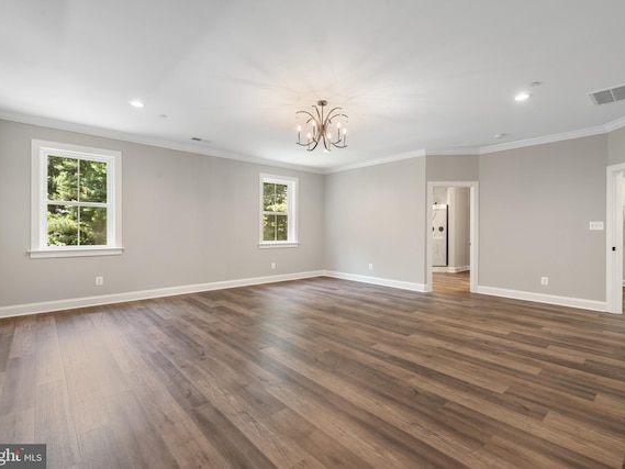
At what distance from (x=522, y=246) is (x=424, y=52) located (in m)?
4.10

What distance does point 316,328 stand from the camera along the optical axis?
3.71 metres

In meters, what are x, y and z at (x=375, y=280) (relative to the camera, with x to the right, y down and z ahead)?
(1.37, 1.00, 6.74)

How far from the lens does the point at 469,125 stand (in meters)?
4.46

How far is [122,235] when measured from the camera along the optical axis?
5.12m

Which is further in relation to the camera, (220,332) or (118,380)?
(220,332)

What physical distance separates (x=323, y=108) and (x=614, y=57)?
279 centimetres

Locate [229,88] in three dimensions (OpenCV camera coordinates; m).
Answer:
(-0.90, -1.58, 3.40)

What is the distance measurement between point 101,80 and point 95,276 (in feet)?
9.83

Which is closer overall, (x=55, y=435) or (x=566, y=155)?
(x=55, y=435)

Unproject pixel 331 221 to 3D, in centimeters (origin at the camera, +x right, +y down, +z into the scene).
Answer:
(48, -33, 777)

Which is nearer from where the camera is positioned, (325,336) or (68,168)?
(325,336)

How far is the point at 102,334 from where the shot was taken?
11.7 feet

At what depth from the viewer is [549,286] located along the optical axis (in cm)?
493

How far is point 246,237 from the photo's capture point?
21.6 ft

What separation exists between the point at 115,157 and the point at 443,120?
5.02 m

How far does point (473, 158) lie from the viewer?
5.75 m

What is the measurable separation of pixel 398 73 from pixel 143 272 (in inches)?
192

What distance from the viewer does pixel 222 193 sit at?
6.23 m

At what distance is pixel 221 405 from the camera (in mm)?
2098

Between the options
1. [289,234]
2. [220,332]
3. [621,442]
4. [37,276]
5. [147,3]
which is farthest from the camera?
[289,234]

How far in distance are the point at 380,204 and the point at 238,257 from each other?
10.4 ft

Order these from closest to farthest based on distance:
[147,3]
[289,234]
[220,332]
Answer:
[147,3] → [220,332] → [289,234]
